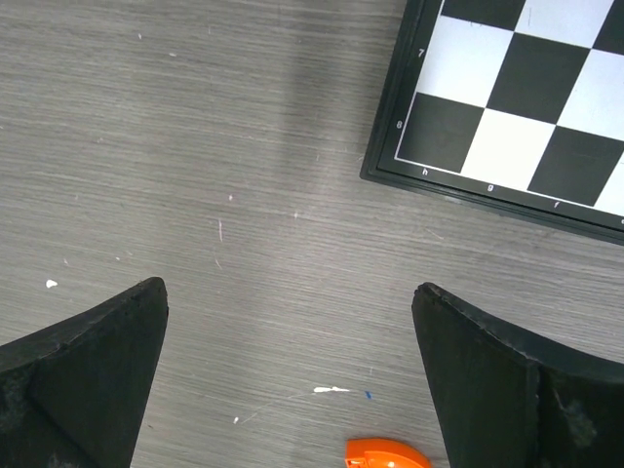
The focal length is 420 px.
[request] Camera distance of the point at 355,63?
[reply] The camera is 9.1 in from the point at 355,63.
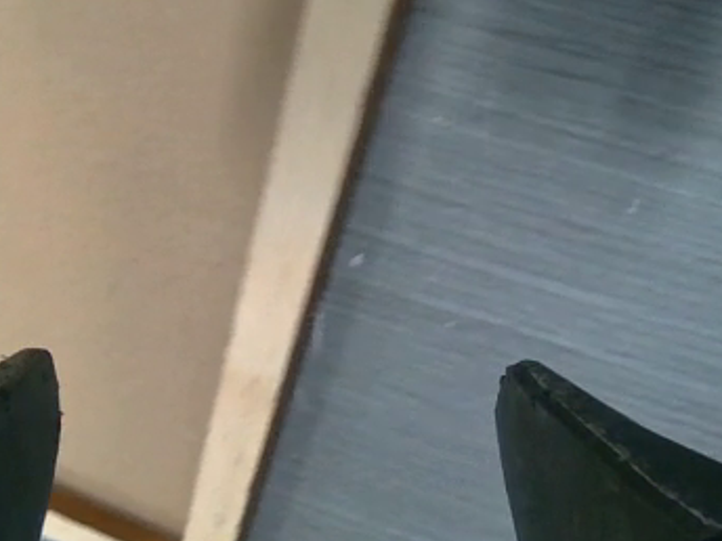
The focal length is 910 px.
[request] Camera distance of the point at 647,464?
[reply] The camera is 3.9 in from the point at 647,464.
